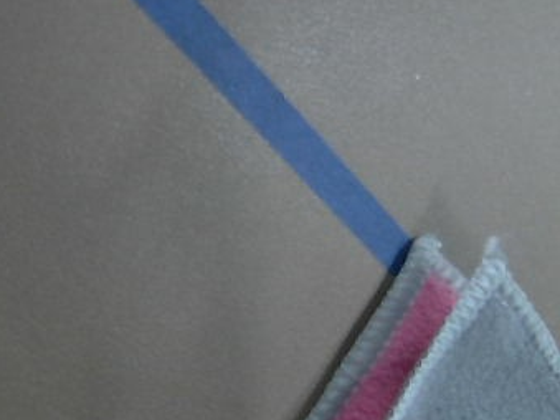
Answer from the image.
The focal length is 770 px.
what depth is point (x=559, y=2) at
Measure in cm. 21.9 cm
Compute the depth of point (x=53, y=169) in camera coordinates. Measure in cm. 14.0 cm
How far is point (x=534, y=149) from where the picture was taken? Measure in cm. 21.5 cm
